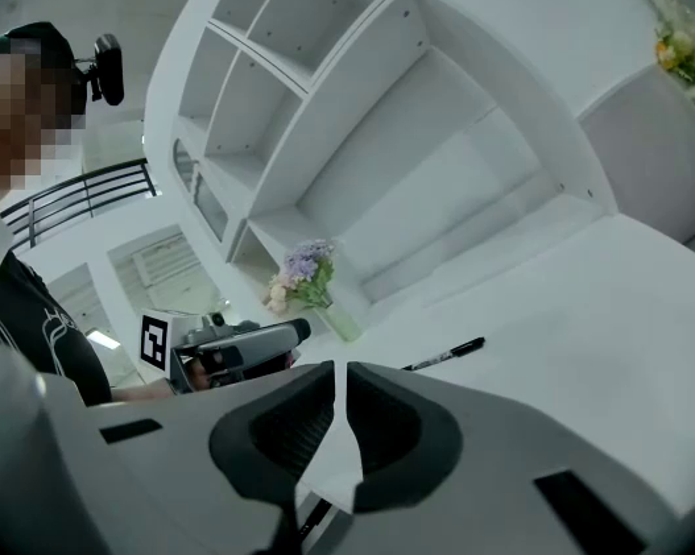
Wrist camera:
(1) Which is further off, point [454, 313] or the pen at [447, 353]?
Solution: point [454, 313]
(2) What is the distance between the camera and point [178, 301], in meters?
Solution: about 2.885 m
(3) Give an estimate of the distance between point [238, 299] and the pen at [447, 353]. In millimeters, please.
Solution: about 1664 mm
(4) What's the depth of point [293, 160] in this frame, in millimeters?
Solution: about 492 mm
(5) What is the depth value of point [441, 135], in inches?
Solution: about 17.2 in
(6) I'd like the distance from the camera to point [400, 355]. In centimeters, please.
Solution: about 37.2 cm
